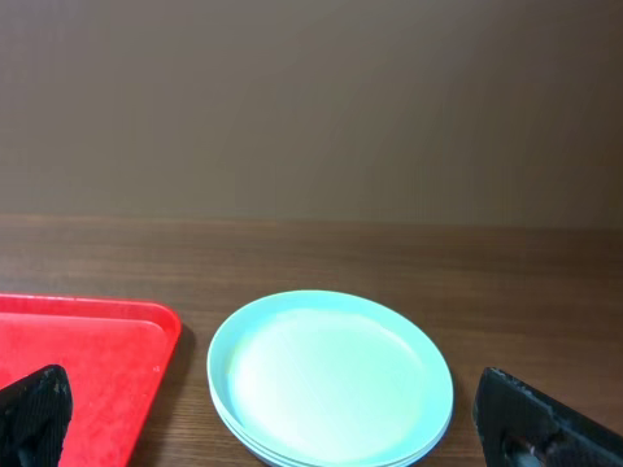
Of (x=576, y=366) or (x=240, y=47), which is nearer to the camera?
(x=576, y=366)

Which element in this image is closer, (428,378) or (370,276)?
(428,378)

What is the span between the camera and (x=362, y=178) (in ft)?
1.965

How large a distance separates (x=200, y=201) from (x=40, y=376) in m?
0.547

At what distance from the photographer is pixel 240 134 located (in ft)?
1.860

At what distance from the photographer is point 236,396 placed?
1.010ft

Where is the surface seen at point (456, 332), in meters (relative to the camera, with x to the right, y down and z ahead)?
(0.133, 0.092, 0.405)

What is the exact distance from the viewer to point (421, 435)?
0.282m

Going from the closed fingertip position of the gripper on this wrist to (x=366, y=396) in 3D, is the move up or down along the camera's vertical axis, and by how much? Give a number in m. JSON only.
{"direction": "down", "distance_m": 0.087}

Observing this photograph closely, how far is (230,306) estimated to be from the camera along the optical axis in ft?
1.384

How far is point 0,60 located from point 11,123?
84 mm

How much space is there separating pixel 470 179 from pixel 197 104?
0.386 m

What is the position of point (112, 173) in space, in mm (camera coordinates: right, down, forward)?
(-289, -88, 586)

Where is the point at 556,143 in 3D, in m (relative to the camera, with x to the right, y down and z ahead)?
(0.321, -0.119, 0.584)

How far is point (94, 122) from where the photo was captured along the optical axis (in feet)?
1.816

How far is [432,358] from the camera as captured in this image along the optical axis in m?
0.337

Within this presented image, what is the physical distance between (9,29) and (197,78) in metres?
0.246

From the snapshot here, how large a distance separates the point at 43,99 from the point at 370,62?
438mm

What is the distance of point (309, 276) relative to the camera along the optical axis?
0.481 metres

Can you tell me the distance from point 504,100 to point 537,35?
0.258 ft

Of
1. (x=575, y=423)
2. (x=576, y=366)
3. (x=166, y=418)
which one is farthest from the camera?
(x=576, y=366)

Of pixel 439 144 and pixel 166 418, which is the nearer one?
pixel 166 418

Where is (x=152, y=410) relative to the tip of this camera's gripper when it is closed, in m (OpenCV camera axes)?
(-0.109, 0.097, 0.206)

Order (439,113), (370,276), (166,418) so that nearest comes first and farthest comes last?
(166,418)
(370,276)
(439,113)

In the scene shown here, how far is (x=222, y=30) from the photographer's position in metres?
0.509

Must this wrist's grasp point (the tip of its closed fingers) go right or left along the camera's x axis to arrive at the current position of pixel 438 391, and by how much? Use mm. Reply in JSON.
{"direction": "right", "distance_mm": 99}

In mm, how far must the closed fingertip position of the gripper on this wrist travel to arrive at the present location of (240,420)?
220
